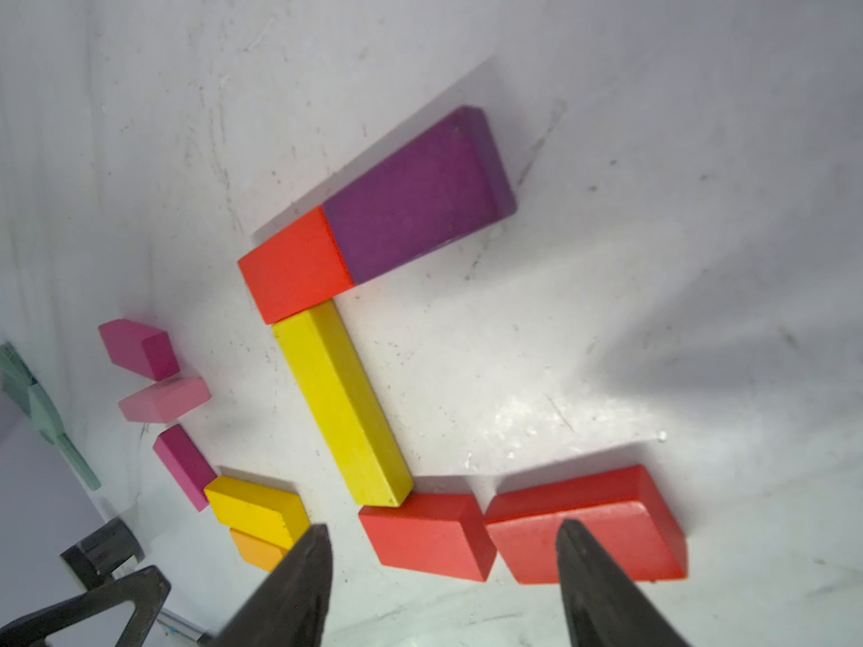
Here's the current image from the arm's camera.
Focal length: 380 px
End to end, the yellow block at x=311, y=334 spans about 0.088 metres.
Along the camera's viewing axis, the pink block at x=136, y=343 is 0.240 metres out.
Between the dark purple block at x=434, y=192 and the yellow block at x=311, y=334, the more distant from the lens is the yellow block.
The span of the yellow block at x=311, y=334 from edge to edge is 0.030 metres.
